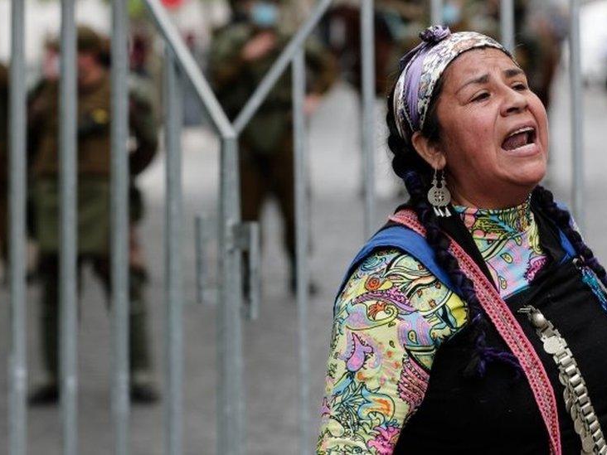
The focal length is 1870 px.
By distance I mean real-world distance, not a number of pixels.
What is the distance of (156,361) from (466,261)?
7.01 meters

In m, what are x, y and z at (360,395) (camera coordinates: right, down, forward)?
(0.09, 0.25, 2.83)

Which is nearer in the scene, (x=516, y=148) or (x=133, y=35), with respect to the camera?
(x=516, y=148)

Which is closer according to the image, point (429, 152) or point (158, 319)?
point (429, 152)

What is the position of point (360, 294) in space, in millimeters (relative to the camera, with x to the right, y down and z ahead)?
(87, 103, 2861)

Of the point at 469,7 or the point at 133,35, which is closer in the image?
the point at 469,7

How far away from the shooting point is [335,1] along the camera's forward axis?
4.56 meters

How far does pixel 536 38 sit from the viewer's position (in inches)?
586

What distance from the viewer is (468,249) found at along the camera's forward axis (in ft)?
9.56

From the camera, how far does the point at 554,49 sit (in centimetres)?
1605

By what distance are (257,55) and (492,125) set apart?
26.8ft

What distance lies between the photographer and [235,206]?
4.65 m

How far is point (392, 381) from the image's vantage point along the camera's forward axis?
2.82m

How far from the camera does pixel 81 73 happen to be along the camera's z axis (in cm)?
823

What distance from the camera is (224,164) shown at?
15.1ft

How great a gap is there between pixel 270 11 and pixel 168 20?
658 centimetres

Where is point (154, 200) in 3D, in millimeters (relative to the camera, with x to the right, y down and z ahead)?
(-1276, -227, 16073)

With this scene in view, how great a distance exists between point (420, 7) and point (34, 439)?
8.85 m

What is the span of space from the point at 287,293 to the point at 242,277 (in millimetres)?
6482

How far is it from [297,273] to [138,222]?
3.32 metres

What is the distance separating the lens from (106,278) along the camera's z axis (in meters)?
8.67

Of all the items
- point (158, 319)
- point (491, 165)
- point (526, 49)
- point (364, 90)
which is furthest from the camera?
point (526, 49)

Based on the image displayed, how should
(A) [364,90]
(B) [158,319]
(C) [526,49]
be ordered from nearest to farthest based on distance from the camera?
(A) [364,90] → (B) [158,319] → (C) [526,49]
